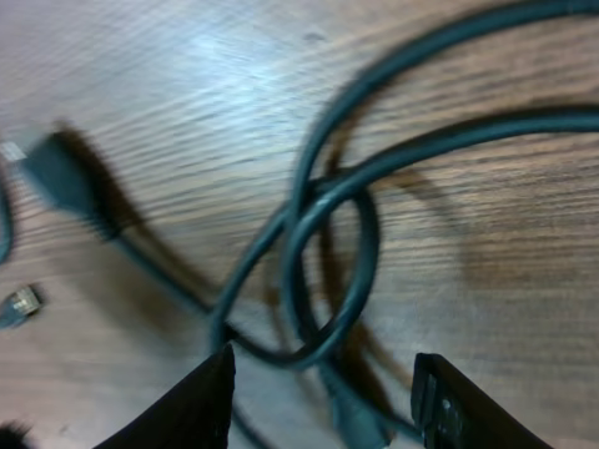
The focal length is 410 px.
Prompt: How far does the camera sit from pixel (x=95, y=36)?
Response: 136 mm

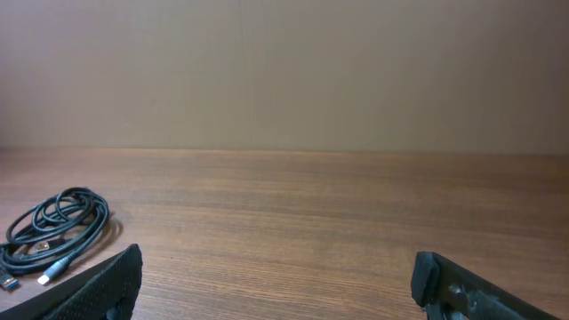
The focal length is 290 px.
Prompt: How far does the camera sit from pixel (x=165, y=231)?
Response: 413 mm

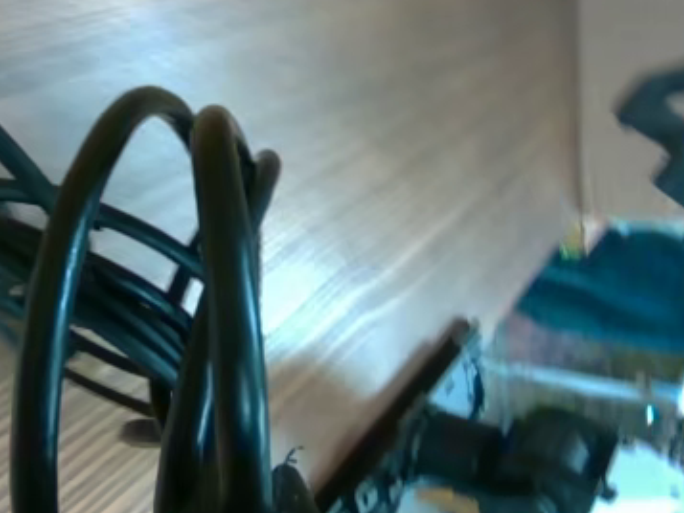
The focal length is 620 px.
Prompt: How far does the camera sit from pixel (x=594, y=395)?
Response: 2286 mm

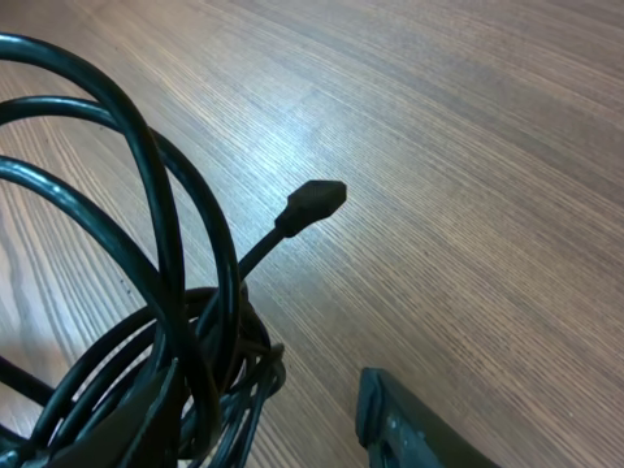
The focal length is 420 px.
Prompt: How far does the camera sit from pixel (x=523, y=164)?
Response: 332 mm

